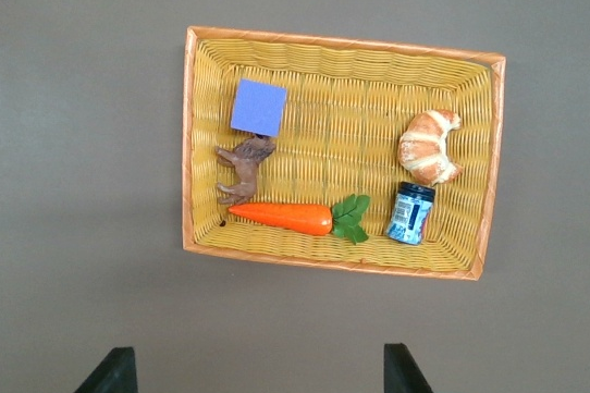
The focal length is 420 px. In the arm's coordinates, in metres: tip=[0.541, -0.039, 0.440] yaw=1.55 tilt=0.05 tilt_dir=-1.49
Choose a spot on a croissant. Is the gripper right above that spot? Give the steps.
Croissant: pixel (423, 158)
Where the gripper would land: (294, 202)
Offset right in the image ≈ 0.169 m
Offset up in the image ≈ 0.062 m
Image right, in the arm's axes = (cos(yaw), sin(yaw)) = (cos(1.55), sin(1.55)) = (0.021, 1.000)
Image up, in the arm's axes = (-sin(yaw), cos(yaw)) = (-1.000, 0.021)
Move = offset right * image right + offset up * image up = 0.169 * (0.021, 1.000) + 0.062 * (-1.000, 0.021) = (-0.058, 0.170) m
Target = tip + move = (0.541, -0.039) + (-0.058, 0.170) = (0.483, 0.131) m
Distance to move = sqrt((-0.058)^2 + 0.170^2) = 0.180 m
Lined up (within 0.02 m)? 0.180 >= 0.02, so no
